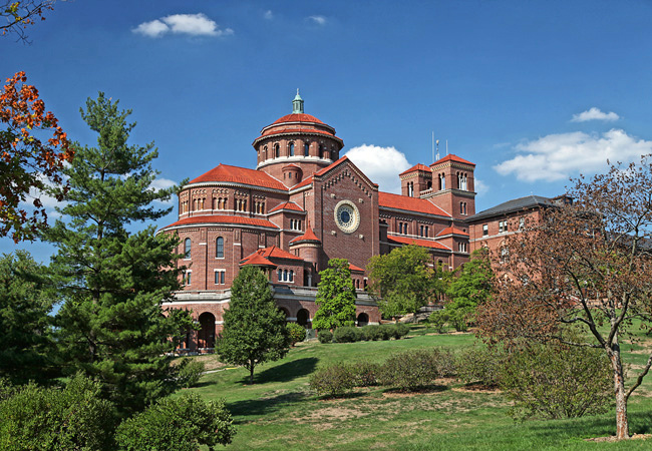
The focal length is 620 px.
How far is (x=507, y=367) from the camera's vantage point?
21984 millimetres

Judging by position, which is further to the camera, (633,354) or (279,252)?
(279,252)

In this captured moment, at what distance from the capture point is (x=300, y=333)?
57.5 m

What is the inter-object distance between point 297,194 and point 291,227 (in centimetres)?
553

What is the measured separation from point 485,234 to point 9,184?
7233 cm

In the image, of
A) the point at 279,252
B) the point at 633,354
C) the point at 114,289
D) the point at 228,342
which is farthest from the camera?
the point at 279,252

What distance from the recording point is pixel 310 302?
2571 inches

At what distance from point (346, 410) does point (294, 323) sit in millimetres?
32004

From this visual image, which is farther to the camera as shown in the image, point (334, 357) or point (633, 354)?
point (334, 357)

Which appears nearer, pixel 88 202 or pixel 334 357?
pixel 88 202

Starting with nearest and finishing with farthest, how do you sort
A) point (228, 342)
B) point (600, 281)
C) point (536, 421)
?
point (600, 281) → point (536, 421) → point (228, 342)

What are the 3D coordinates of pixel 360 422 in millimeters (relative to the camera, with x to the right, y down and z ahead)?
(1425, 8117, 25438)

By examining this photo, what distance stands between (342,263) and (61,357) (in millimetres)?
42096

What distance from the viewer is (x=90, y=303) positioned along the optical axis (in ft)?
84.1

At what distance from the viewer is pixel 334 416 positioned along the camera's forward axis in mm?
27141

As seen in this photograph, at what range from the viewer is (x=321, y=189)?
75.2 metres

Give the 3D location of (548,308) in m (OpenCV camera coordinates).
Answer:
(5.95, 2.21, 16.53)

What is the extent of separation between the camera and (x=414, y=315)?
2805 inches

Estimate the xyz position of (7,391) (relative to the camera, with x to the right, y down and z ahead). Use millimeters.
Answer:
(-10989, 5728, 21312)

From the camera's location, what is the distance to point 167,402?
17.5 m

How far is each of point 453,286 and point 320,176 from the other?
24.2m

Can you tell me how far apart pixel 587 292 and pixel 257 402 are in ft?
70.1

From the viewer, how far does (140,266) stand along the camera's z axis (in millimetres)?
27109
